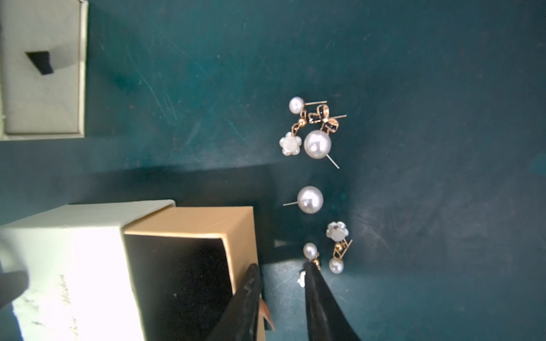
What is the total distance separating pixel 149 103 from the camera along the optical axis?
12.1cm

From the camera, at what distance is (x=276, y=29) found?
102 mm

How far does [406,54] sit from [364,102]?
27mm

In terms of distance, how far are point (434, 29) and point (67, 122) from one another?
0.738 ft

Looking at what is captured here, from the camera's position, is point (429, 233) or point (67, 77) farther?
point (67, 77)

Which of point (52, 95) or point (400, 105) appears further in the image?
point (52, 95)

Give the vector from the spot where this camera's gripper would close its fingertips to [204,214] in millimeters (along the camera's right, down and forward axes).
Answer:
(-38, -28, 8)

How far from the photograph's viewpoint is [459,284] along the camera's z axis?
0.341ft

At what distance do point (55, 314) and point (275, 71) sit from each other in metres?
0.180

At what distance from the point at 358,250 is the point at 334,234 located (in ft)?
0.057

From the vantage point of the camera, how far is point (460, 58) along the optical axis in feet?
0.295

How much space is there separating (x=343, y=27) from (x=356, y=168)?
0.068 metres

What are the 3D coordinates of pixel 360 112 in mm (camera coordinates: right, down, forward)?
(45, -28, 101)

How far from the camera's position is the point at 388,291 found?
111 millimetres

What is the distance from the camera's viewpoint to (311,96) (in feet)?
0.340

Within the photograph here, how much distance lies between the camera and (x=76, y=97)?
5.03 inches

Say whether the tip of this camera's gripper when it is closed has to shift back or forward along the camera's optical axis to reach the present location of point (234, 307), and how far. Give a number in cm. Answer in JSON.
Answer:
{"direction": "back", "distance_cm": 2.4}

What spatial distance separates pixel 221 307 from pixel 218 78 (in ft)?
0.363

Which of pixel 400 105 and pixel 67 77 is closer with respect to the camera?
pixel 400 105

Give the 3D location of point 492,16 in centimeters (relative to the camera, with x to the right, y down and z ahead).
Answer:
(9.9, -6.4, 8.6)

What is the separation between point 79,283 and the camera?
0.334 feet

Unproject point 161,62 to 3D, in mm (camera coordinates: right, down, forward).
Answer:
(-68, -60, 116)

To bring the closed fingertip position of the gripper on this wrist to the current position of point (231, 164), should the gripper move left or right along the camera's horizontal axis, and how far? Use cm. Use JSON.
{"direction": "left", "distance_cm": 2.7}

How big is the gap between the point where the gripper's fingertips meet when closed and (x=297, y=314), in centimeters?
4.9

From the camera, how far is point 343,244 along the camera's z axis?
0.366 feet
